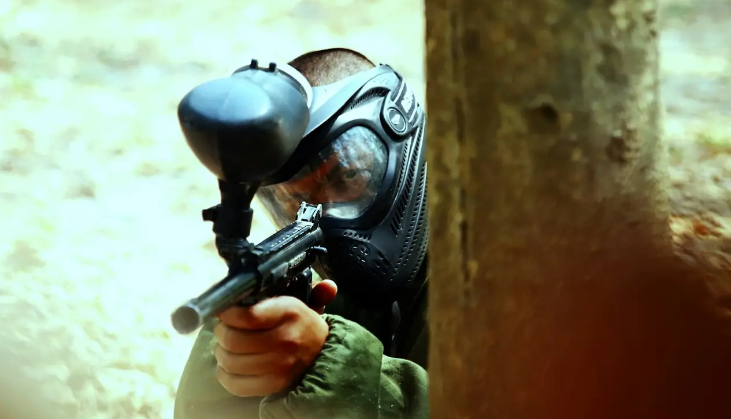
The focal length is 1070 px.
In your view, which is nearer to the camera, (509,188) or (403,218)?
(509,188)

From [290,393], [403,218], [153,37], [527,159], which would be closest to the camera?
[527,159]

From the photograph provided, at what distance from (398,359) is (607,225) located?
66 centimetres

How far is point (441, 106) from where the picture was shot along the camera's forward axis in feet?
4.90

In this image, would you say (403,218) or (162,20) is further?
(162,20)

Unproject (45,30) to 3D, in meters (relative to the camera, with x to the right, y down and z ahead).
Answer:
(-2.60, -1.46, 8.54)

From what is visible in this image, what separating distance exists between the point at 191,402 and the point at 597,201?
38.9 inches

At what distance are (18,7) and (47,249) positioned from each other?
5.25 meters

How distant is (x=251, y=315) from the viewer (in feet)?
5.42

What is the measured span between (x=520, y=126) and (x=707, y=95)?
6.57m

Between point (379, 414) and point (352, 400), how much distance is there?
0.08 metres

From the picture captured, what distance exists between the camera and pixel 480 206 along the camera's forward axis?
1.50 meters

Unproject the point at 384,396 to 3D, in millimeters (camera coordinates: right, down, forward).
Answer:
(33, 330, 1889)

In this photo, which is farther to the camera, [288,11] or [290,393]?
[288,11]

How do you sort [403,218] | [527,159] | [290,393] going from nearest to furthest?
[527,159] → [290,393] → [403,218]

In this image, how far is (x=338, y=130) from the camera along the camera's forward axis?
6.79ft

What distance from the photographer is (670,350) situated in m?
1.43

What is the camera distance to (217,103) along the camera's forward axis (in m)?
1.58

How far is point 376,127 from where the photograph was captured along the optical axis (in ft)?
6.94

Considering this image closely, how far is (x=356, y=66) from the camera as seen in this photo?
2.37m

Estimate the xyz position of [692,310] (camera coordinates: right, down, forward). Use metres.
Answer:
(0.43, 0.13, 1.43)

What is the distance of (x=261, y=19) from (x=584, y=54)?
27.1ft

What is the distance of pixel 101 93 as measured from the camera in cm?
711
